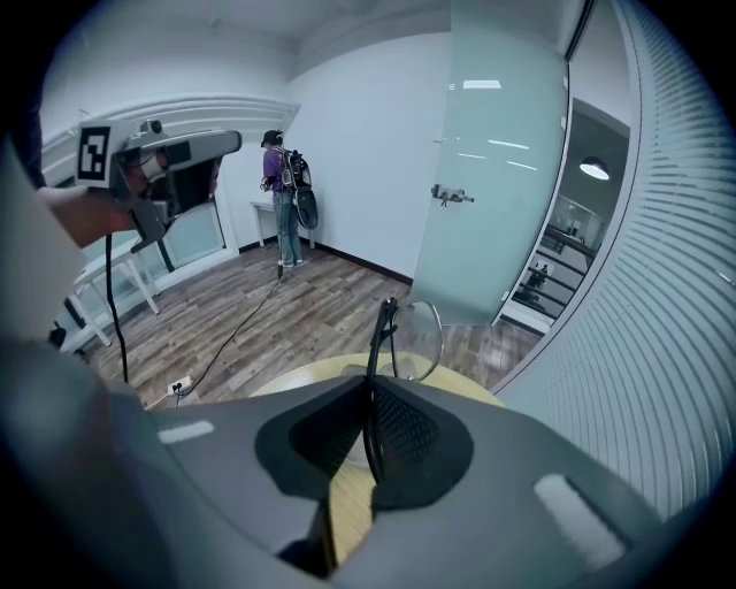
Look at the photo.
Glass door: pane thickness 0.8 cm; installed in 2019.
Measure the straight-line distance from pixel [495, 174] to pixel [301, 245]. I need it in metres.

2.66 m.

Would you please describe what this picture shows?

A wide-angle view from a gripper shows a pair of glasses near its jaws above a round light-wood table, in a white room with a wood-look floor, a glass door and a person standing in the far corner.

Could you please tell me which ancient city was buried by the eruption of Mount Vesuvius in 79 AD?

Pompeii was buried by the eruption of Mount Vesuvius in 79 AD, along with nearby towns such as Herculaneum.

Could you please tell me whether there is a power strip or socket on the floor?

Yes, there is.

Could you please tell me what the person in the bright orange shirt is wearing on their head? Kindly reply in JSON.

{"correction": "The person's shirt is purple, not bright orange.", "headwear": "a dark cap"}

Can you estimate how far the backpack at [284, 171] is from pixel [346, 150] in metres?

0.72 m.

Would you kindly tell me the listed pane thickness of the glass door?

The listed pane thickness of the glass door is 0.8 cm.

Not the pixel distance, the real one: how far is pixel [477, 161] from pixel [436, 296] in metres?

0.92 m.

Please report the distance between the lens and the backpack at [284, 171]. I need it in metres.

1.48 m.

